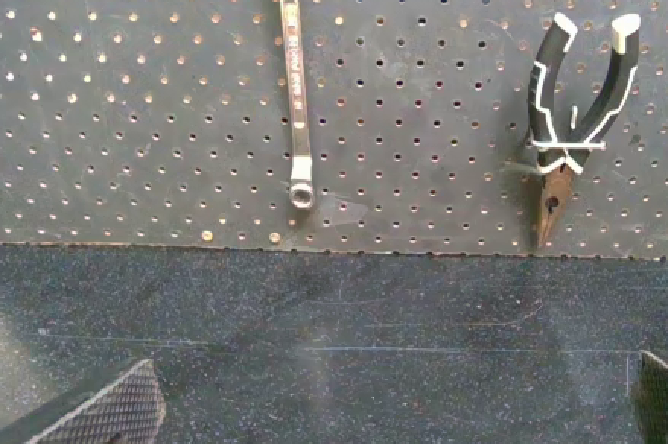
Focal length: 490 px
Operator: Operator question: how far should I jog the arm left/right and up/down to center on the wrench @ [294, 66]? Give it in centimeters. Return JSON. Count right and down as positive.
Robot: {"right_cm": -7.2, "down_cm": -1.4}
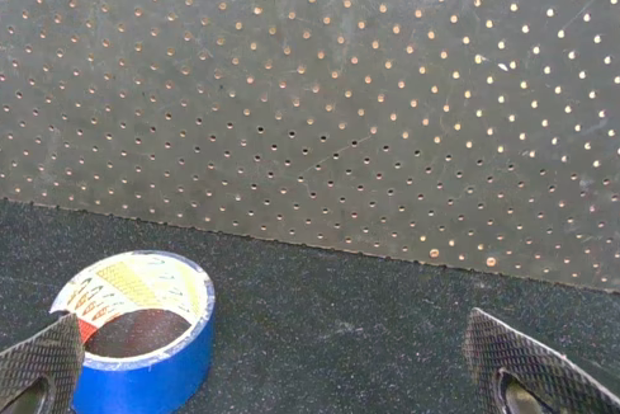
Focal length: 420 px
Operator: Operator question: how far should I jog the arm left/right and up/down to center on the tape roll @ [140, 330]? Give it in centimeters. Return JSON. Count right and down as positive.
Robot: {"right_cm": -9.4, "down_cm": 14.4}
